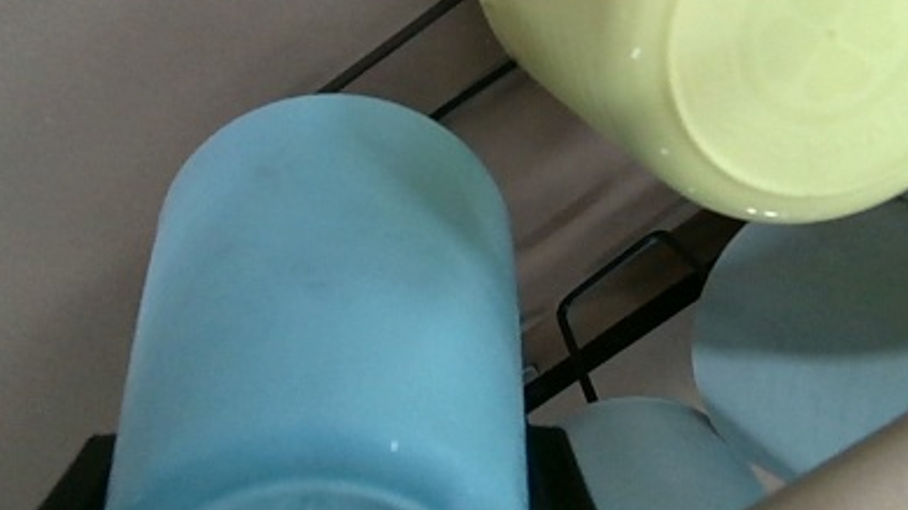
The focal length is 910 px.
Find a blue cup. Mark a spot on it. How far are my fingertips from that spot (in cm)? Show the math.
Where the fingertips would meet: at (332, 467), depth ≈ 16.4 cm
Blue cup: at (317, 397), depth ≈ 11.7 cm
Forward = object depth - fingertip depth = 11.7 - 16.4 = -4.7 cm
Right of the fingertips ≈ 0.1 cm
Down from the fingertips ≈ -2.7 cm
Distance = √(forward² + right² + down²) = √((-4.7)² + 0.1² + (-2.7)²) = 5.4 cm
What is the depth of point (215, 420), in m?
0.117
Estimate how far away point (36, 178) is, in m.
0.289
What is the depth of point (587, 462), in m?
0.212
